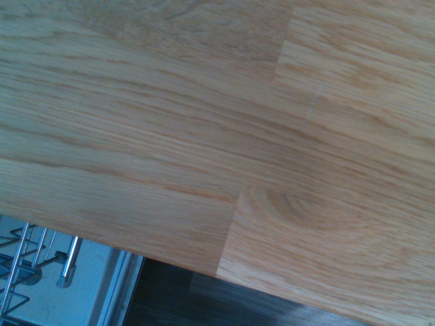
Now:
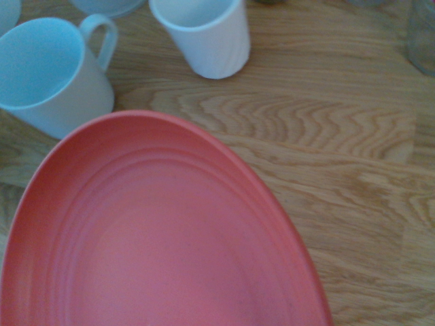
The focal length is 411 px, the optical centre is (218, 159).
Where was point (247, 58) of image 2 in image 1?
out of view
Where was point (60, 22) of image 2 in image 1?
out of view
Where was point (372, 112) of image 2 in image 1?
out of view
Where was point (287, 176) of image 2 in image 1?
out of view
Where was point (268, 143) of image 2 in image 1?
out of view
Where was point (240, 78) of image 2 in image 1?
out of view
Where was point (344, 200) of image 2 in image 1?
out of view
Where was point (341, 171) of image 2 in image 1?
out of view
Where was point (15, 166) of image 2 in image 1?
out of view
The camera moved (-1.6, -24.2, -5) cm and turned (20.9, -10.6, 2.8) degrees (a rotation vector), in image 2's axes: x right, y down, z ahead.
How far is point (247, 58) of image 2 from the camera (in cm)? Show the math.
In image 1: out of view, so can't triangulate
Estimated depth ≈ 41.1 cm
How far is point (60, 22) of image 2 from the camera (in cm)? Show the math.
In image 1: out of view, so can't triangulate
Estimated depth ≈ 37.9 cm
